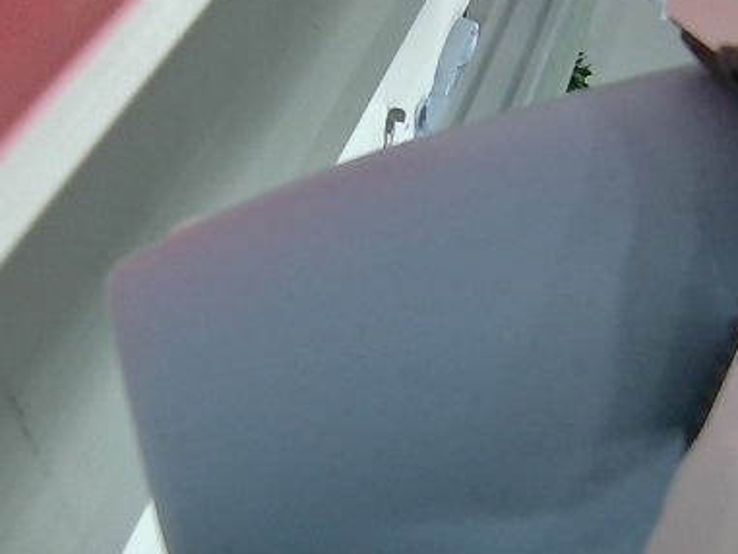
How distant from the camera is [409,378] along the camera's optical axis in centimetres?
10.0

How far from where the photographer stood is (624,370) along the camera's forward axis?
102mm

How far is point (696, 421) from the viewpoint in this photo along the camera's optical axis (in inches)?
3.93

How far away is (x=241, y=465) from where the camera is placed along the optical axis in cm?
10.0

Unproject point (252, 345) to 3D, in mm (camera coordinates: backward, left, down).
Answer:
(-101, 13, 8)

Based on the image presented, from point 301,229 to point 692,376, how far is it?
49 millimetres

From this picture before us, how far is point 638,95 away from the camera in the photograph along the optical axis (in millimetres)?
111

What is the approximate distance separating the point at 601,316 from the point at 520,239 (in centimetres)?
1.3

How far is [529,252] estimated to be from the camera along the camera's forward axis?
10.3 centimetres

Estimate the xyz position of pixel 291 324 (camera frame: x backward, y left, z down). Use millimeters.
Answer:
(-102, 9, 5)

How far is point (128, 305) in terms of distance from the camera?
10.6 centimetres

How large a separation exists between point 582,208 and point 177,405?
0.170 feet

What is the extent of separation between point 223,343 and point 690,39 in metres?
0.068

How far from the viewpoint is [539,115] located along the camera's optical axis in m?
0.112

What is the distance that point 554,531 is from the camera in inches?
4.04

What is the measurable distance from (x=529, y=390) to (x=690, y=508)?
0.082 feet

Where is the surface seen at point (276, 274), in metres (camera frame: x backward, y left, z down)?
(-0.104, 0.011, 0.000)

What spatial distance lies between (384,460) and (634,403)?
0.030 meters
